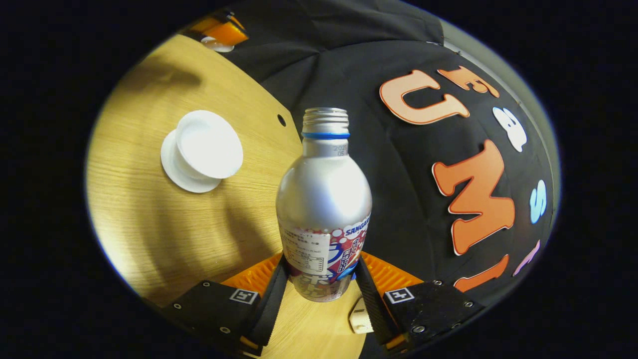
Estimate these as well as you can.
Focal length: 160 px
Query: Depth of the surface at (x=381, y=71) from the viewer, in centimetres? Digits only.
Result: 42.9
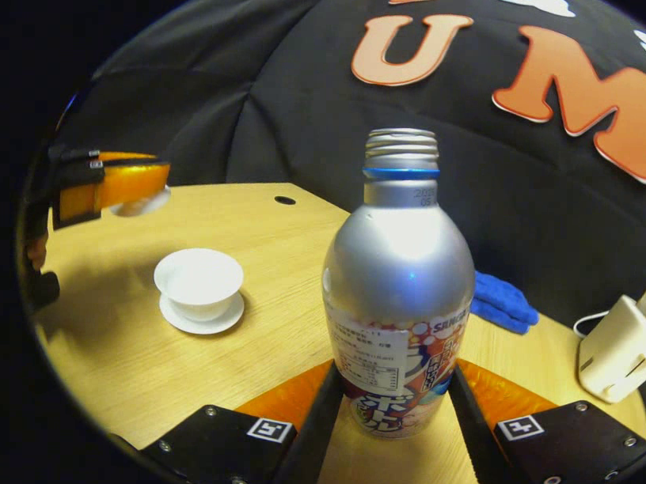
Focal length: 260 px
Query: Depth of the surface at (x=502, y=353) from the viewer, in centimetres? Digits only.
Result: 25.9
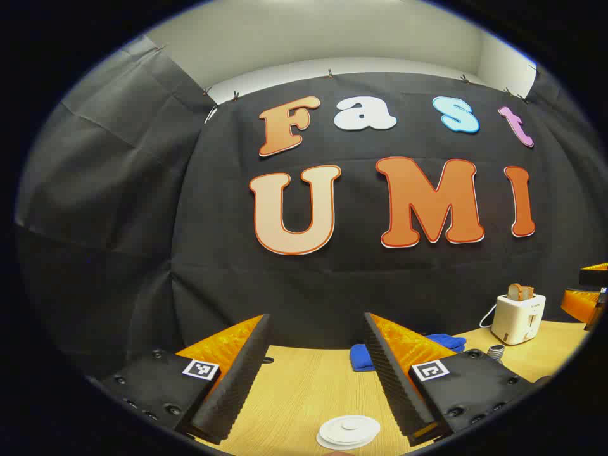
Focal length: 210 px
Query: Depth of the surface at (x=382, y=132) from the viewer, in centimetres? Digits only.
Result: 61.4
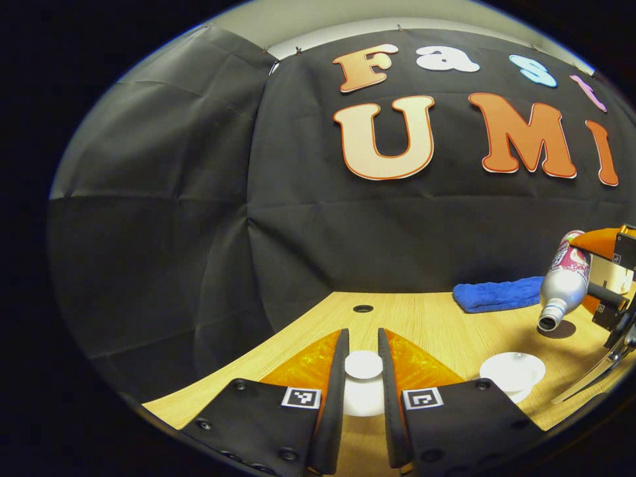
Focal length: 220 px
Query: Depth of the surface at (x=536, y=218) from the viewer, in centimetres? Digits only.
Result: 35.9
